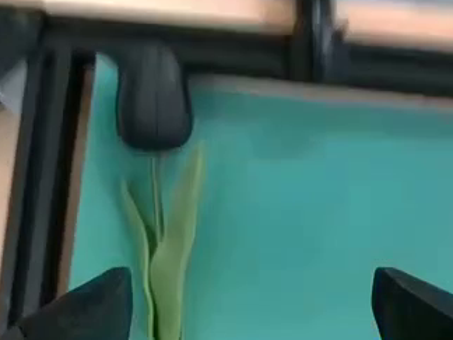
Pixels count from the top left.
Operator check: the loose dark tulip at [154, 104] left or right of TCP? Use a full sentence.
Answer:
The loose dark tulip at [154, 104] lies to the gripper's left.
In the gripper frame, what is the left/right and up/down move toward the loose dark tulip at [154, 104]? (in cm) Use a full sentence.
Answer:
The alignment correction needed for the loose dark tulip at [154, 104] in the end effector's frame is 3.7 centimetres left and 3.3 centimetres up.
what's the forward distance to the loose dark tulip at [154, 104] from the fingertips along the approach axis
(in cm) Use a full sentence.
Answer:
The forward offset of the loose dark tulip at [154, 104] from the gripper's fingertips along the approach axis is 10.1 centimetres.
